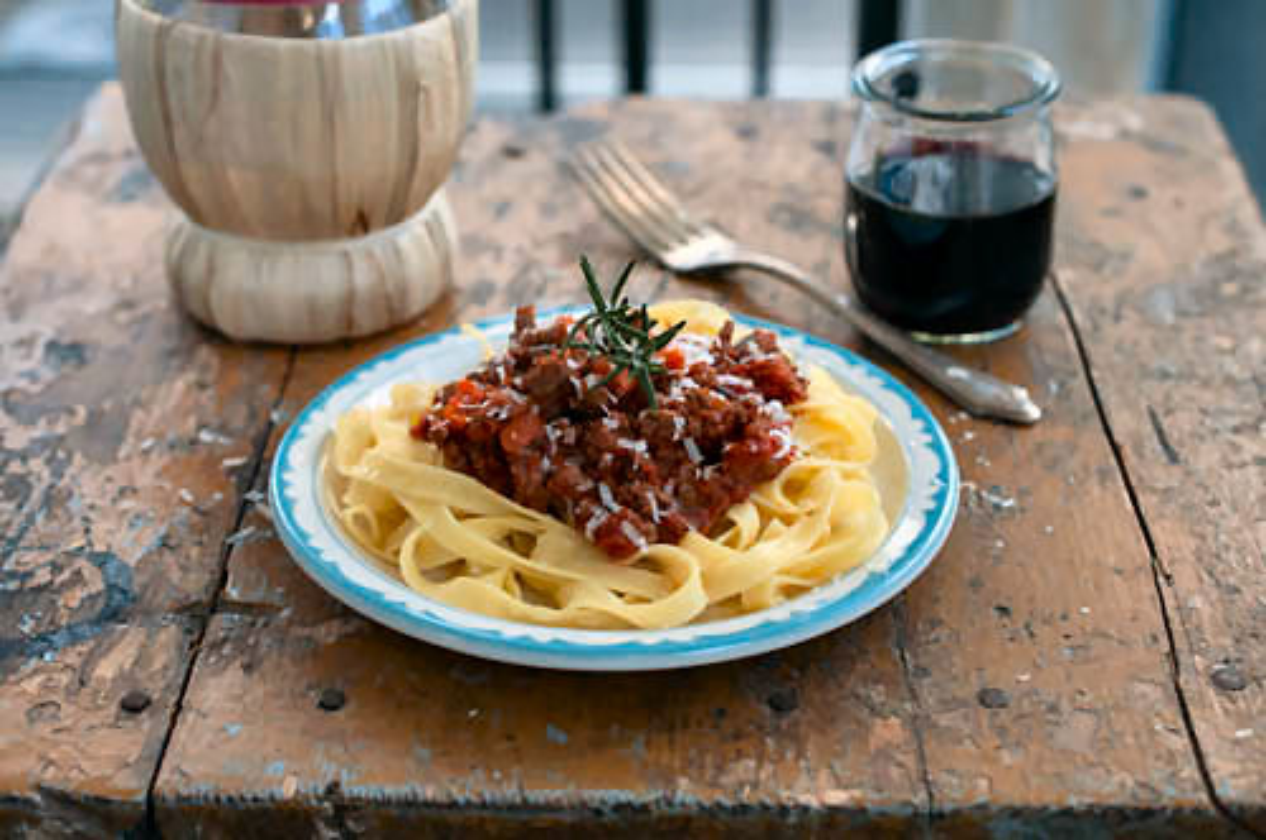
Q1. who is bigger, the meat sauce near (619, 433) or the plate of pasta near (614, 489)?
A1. the plate of pasta

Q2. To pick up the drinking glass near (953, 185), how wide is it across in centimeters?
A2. approx. 7.1 centimeters

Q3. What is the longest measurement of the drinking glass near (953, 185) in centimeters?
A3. approx. 10.3 centimeters

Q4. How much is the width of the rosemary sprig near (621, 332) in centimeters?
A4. approx. 3.6 centimeters

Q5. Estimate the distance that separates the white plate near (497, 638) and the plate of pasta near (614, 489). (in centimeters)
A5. approx. 6.8 centimeters

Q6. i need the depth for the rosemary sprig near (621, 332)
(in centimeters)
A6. approx. 67.4 centimeters

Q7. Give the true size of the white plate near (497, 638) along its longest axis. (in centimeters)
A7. approx. 18.9 centimeters

